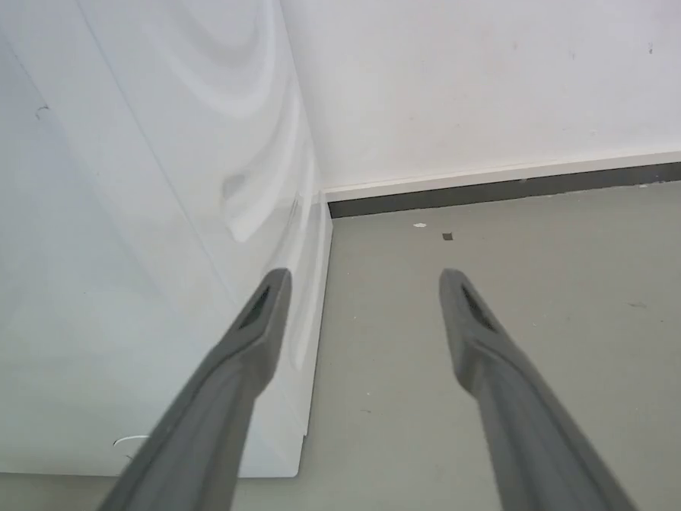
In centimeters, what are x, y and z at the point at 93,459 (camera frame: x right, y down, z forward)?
(-26.4, 21.8, 39.9)

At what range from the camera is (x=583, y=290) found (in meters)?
0.544

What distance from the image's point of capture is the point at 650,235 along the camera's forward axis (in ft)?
1.952

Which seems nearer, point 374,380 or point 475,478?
point 475,478

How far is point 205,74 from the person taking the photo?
28.7 centimetres

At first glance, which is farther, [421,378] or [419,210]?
[419,210]

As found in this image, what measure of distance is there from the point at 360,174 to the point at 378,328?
0.314 meters

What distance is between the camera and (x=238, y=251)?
1.027ft

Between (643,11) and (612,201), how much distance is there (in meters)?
0.311

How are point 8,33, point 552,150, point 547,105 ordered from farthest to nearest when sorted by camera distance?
point 552,150, point 547,105, point 8,33

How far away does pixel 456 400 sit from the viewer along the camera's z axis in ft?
1.495

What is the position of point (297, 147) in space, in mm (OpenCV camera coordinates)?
(-63, -160, 559)

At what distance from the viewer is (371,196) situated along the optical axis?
74.6 centimetres

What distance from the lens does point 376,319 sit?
57.9cm

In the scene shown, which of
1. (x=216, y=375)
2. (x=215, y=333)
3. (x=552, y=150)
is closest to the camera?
(x=216, y=375)

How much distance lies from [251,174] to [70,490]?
0.449m

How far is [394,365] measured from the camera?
20.07 inches

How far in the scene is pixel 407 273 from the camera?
63.8 cm

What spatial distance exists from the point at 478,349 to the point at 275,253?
0.336m

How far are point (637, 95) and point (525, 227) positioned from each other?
0.921 feet

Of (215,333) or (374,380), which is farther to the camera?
(374,380)

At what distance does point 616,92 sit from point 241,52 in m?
0.607

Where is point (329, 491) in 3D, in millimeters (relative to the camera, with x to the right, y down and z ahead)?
(-13, 260, 407)
